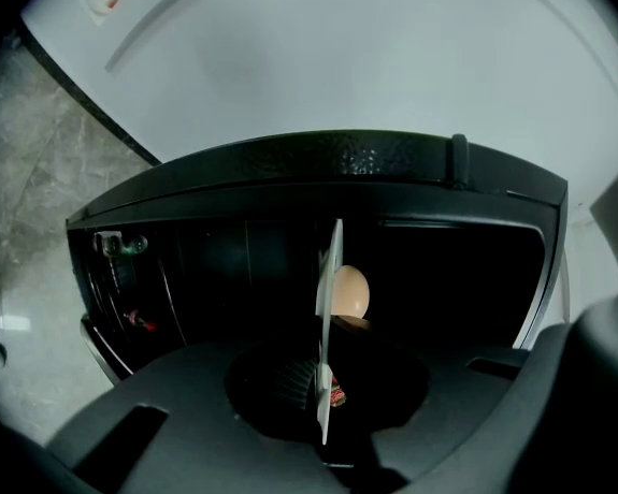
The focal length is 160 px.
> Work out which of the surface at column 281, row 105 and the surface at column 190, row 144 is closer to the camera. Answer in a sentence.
The nearer one is the surface at column 281, row 105.
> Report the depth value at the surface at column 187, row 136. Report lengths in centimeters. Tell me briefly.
Roughly 43.9 cm from the viewpoint.
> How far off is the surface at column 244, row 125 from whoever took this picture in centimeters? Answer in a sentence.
I'd estimate 39.5 cm.
